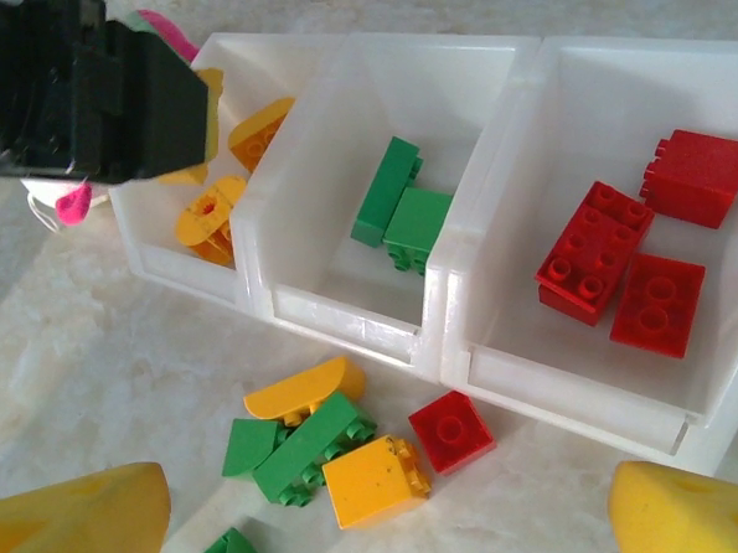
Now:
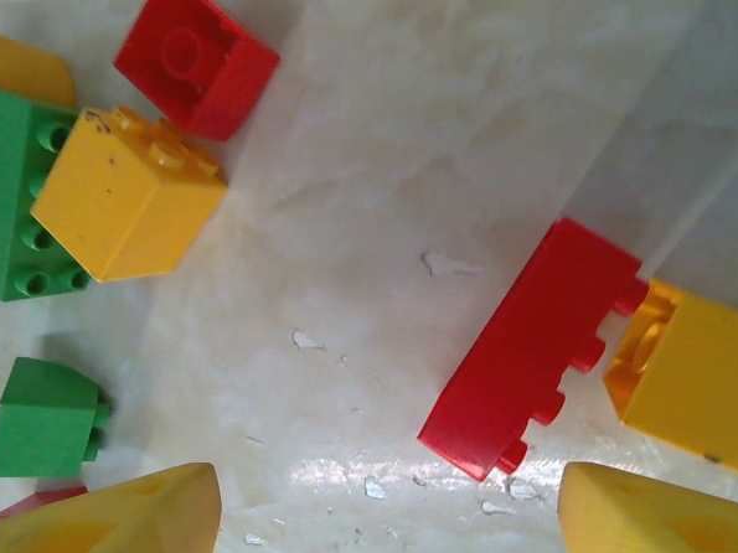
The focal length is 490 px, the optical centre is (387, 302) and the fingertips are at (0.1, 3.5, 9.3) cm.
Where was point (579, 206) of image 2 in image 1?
out of view
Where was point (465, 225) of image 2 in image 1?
out of view
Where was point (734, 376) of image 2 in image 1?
out of view
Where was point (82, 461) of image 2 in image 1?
out of view
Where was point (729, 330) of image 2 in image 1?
out of view
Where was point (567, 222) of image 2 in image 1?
out of view
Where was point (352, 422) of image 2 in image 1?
out of view
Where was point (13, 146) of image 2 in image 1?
[332, 429]
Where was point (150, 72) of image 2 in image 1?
[428, 431]
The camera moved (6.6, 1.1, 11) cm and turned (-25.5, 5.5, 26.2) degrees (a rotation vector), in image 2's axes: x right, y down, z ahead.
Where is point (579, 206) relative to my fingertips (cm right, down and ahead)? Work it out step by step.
Match in image 1: out of view, so can't triangulate
Depth by eye ≈ 13.1 cm
Right of the camera = (x - centre x) · depth / focal length = (579 - 387) · 13.1 / 490 = 5.1 cm
Down from the camera = (y - centre y) · depth / focal length = (206 - 302) · 13.1 / 490 = -2.6 cm
From the fingertips = (right, down, depth) - fingertips = (5.1, -2.6, 13.1) - (0.1, 3.5, 9.3) = (5.0, -6.1, 3.8) cm
Is that point where the fingertips would close? no
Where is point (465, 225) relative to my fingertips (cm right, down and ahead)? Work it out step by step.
Match in image 1: out of view, so can't triangulate
Depth by eye ≈ 14.1 cm
Right of the camera = (x - centre x) · depth / focal length = (465 - 387) · 14.1 / 490 = 2.2 cm
Down from the camera = (y - centre y) · depth / focal length = (225 - 302) · 14.1 / 490 = -2.2 cm
From the fingertips = (right, down, depth) - fingertips = (2.2, -2.2, 14.1) - (0.1, 3.5, 9.3) = (2.1, -5.7, 4.8) cm
Is that point where the fingertips would close? no
